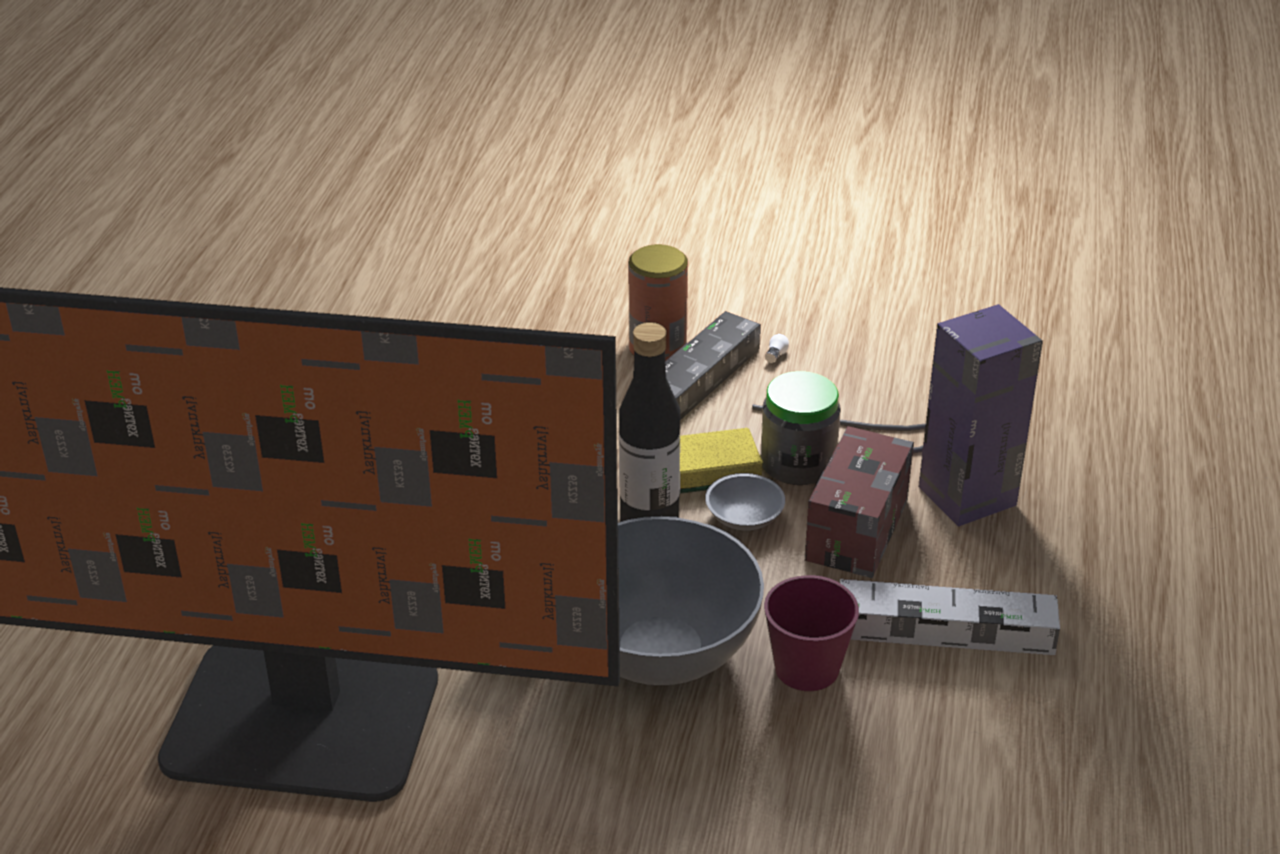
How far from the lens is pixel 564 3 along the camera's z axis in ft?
9.293

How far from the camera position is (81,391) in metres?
1.444

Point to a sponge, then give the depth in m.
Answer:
(716, 458), 1.896 m

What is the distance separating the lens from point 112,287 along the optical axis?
7.239ft

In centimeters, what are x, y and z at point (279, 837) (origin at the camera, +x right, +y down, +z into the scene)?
(-30.0, 34.2, 154.2)

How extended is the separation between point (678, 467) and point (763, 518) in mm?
114

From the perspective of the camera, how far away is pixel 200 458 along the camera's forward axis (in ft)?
4.820

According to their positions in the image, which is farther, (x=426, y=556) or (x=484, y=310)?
(x=484, y=310)

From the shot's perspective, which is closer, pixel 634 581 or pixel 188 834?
pixel 188 834

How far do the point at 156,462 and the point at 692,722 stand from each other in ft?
1.705

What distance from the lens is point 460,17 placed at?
279.4cm

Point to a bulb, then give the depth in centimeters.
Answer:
(776,348), 207.2 centimeters

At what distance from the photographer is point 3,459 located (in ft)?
4.922

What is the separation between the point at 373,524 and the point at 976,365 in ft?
1.977

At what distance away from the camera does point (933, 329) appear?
83.94 inches

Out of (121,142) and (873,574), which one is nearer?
(873,574)

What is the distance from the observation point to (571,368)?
4.472ft

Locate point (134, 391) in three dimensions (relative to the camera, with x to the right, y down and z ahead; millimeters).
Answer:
(-392, -28, 1437)

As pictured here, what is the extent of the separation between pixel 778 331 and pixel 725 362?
11.9 centimetres
